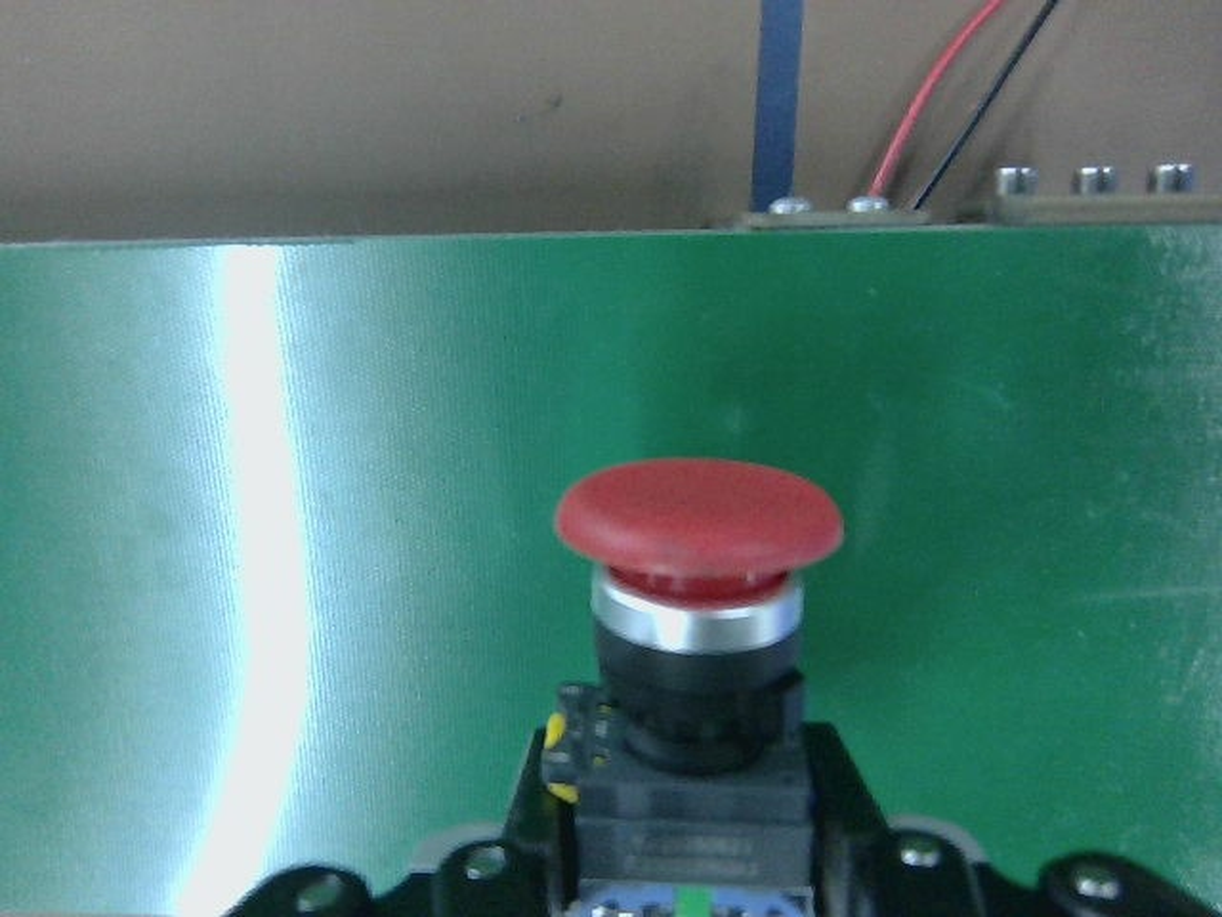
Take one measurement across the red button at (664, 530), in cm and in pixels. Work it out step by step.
Actual size ≈ 4.2 cm
Edges: (558, 530), (842, 530)
Size in the image = 842 - 558 = 284 px
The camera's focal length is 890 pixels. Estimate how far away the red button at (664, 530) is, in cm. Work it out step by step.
Distance = focal length * actual size / size in the image = 890 * 4.2 / 284 = 13.2 cm
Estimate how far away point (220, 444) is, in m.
0.176
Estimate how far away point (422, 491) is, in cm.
17.7
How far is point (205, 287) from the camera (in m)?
0.168
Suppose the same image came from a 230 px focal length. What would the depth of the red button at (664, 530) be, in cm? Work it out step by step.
Distance = focal length * actual size / size in the image = 230 * 4.2 / 284 = 3.4 cm
